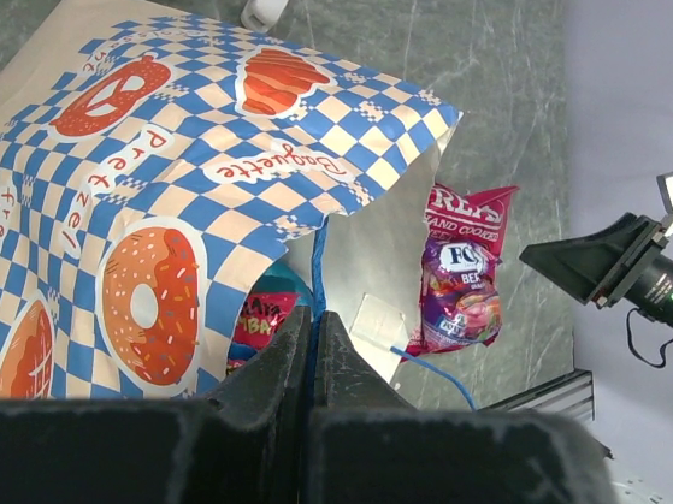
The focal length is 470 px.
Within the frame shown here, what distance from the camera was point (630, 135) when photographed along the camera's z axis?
786mm

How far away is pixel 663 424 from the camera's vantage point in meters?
0.774

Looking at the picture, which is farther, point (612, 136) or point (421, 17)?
point (612, 136)

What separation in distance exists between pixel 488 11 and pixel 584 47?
260 millimetres

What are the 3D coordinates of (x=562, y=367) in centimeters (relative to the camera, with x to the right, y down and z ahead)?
(39.9, 20.4, 81.9)

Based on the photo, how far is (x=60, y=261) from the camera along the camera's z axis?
0.183m

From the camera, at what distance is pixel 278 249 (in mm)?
158

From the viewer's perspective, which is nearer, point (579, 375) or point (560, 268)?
point (560, 268)

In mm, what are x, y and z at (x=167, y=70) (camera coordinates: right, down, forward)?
(-83, -90, 234)

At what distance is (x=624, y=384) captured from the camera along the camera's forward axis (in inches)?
32.48

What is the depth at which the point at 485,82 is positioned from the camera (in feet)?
2.284

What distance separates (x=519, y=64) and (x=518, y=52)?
0.018 metres

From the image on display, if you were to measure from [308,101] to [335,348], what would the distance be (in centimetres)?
15.3

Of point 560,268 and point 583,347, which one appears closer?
point 560,268

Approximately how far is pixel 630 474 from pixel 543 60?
74.1 cm

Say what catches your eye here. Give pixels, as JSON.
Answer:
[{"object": "thin blue cord handle", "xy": [317, 260]}]

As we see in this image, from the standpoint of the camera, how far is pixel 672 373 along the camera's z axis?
759 mm

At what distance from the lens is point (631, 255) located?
0.443 m
